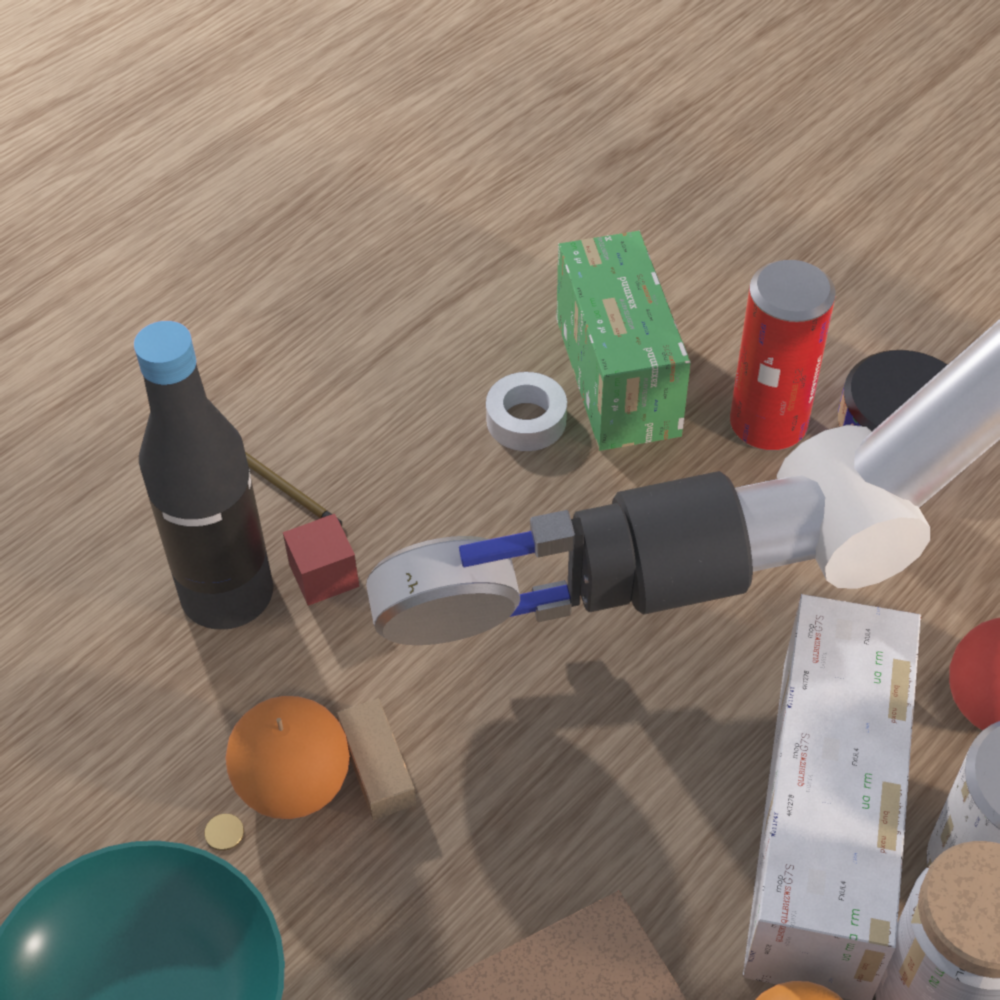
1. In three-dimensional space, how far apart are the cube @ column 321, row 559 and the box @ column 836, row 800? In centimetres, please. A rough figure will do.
I'd say 35 cm.
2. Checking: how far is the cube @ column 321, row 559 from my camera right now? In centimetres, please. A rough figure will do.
I'd say 101 cm.
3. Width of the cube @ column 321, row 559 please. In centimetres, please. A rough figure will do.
About 4 cm across.
